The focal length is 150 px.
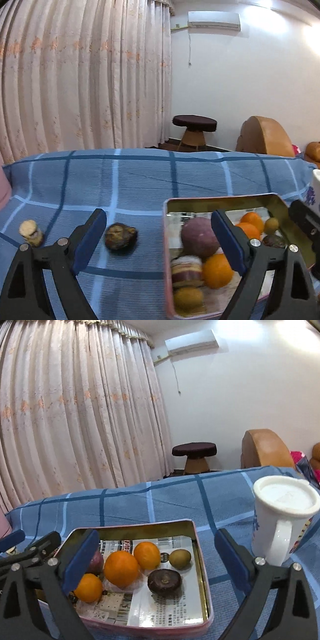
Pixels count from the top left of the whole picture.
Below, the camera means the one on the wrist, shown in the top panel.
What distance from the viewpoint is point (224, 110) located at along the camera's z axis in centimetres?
216.3

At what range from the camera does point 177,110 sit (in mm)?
2468

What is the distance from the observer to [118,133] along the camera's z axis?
145.0 centimetres

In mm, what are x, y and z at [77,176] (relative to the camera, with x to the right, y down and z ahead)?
(-155, 28, 255)

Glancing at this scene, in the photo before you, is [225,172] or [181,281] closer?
[181,281]

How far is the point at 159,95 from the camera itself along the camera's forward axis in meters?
2.028

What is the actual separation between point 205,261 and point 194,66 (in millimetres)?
2551

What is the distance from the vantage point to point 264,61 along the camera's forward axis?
4.929 feet

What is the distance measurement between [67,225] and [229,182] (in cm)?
29.5

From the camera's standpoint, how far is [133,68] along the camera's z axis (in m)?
1.420

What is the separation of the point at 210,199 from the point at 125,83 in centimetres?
151.2

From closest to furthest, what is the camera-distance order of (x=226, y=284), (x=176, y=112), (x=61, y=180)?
(x=226, y=284) < (x=61, y=180) < (x=176, y=112)

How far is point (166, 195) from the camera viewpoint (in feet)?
0.832

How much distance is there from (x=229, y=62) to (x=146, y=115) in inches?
60.63

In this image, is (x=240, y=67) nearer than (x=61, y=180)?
No

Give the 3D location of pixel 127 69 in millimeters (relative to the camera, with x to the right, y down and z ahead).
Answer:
(-333, -948, 1358)

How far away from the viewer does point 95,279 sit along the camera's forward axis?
0.120m
